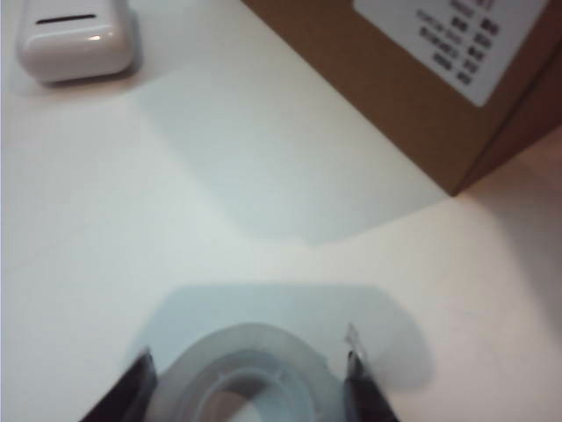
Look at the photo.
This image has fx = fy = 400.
Camera-to-spot at (508, 127) range in cm? Answer: 11.6 cm from the camera.
Check which of the spot at (285, 27) and the spot at (221, 313) is farther from the camera. Answer: The spot at (285, 27).
What's the camera's distance to the spot at (472, 155) in cm? Answer: The spot at (472, 155) sits about 12.6 cm away.
